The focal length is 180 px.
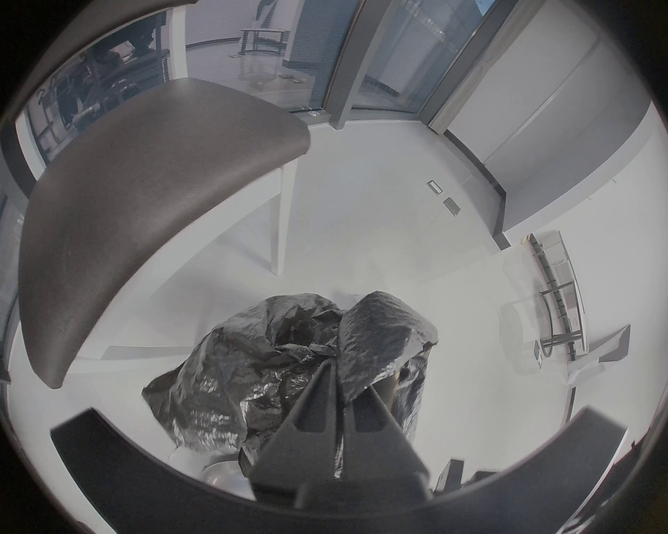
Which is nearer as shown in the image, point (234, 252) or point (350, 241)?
point (234, 252)

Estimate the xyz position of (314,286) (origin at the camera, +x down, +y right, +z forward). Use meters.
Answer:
(0.061, -0.060, 0.570)

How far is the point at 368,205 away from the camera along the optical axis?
77.6 cm

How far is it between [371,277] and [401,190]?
22.53 inches

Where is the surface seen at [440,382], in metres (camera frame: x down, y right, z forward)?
(0.454, 0.425, 0.575)

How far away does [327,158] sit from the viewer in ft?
2.708

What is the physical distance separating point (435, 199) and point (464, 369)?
952 mm

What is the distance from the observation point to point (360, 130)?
105.1cm

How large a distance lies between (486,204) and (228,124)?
6.586ft

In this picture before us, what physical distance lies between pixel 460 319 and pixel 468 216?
810 mm

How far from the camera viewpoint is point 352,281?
61.7 centimetres

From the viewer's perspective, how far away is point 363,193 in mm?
800

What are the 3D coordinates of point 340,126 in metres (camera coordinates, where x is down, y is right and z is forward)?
(-0.883, 0.040, 0.950)

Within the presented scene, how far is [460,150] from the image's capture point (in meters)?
1.705

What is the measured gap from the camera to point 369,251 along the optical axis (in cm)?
68.5

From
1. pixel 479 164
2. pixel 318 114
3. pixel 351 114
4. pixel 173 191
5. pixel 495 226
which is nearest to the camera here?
pixel 173 191

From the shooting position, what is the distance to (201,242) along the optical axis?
16.8 centimetres

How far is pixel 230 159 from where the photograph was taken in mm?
119

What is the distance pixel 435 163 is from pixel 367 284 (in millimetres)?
1290

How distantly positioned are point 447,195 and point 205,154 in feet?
4.524

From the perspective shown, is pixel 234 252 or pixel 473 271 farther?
pixel 473 271

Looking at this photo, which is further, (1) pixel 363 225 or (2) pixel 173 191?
(1) pixel 363 225

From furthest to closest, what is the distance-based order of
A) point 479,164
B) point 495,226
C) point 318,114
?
point 479,164 → point 495,226 → point 318,114
